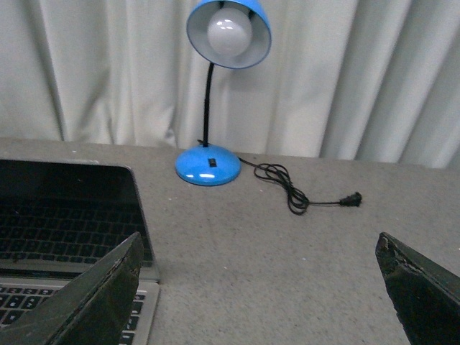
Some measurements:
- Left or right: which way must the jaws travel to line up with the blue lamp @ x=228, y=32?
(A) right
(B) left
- B
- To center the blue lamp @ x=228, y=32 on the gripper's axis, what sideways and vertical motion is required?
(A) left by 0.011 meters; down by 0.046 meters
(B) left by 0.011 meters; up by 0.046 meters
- B
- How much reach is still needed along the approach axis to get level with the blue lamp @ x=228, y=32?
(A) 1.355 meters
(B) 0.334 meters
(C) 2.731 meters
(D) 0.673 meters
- B
